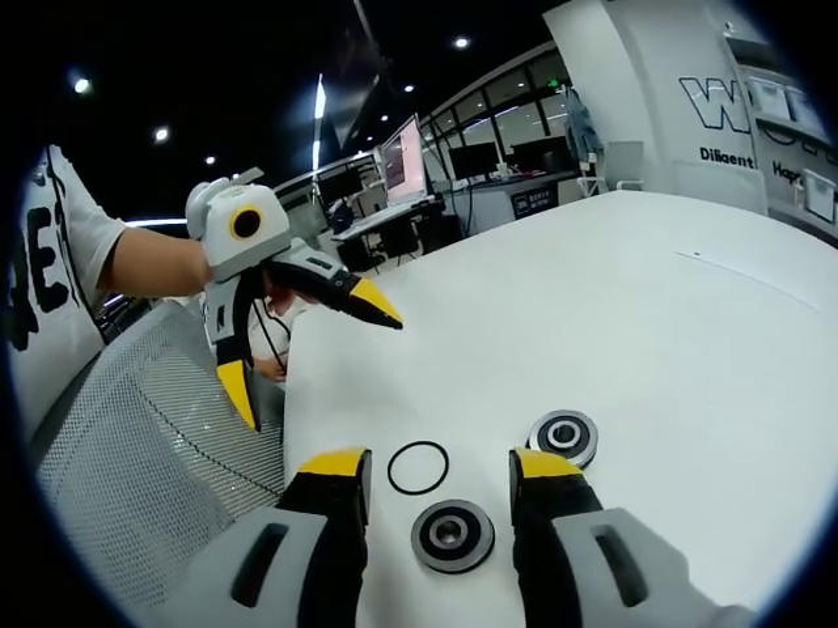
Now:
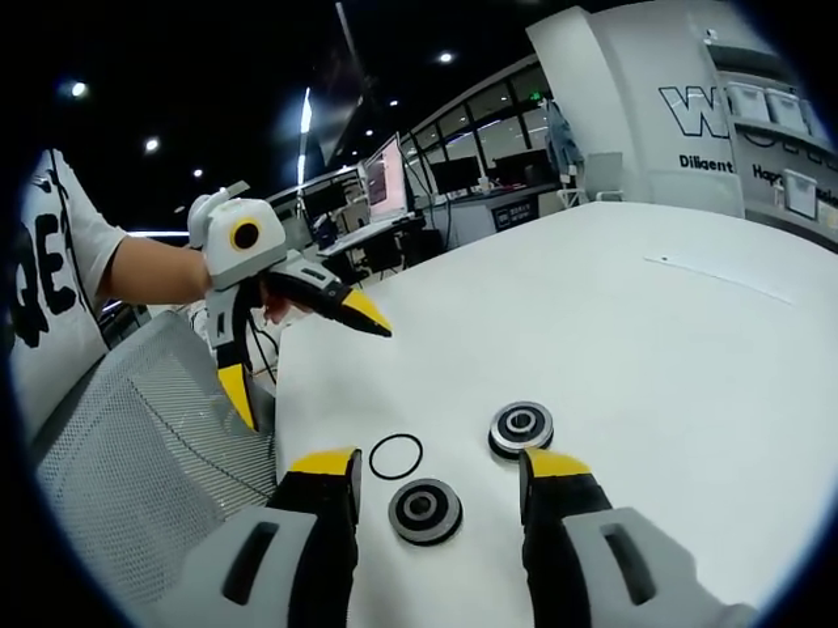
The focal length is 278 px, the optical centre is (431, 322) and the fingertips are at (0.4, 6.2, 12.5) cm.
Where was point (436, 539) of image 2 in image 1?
[464, 569]
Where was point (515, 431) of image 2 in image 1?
[557, 445]
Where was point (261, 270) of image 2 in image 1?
[263, 259]
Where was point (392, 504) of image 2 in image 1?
[415, 527]
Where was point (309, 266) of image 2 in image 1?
[315, 255]
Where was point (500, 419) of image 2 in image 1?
[540, 430]
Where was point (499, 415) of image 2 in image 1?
[539, 425]
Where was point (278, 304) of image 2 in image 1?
[282, 294]
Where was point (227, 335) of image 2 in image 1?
[227, 329]
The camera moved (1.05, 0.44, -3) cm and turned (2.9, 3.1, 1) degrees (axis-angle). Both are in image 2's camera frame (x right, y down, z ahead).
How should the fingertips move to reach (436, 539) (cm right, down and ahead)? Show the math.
Match in image 1: (464, 569)
Lens distortion: too large to triangulate
Depth: about 12.0 cm
Right of the camera: about 0.3 cm
Down from the camera: about 12.1 cm
Offset = (right, down, depth) - fingertips = (0.3, 12.1, 12.0) - (0.4, 6.2, 12.5) = (-0.1, 5.9, -0.5) cm
Between the fingers? no
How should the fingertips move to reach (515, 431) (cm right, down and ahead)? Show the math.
Match in image 1: (557, 445)
Lens distortion: too large to triangulate
Depth: about 16.2 cm
Right of the camera: about 5.3 cm
Down from the camera: about 7.0 cm
Offset = (right, down, depth) - fingertips = (5.3, 7.0, 16.2) - (0.4, 6.2, 12.5) = (4.9, 0.8, 3.7) cm
Between the fingers? no
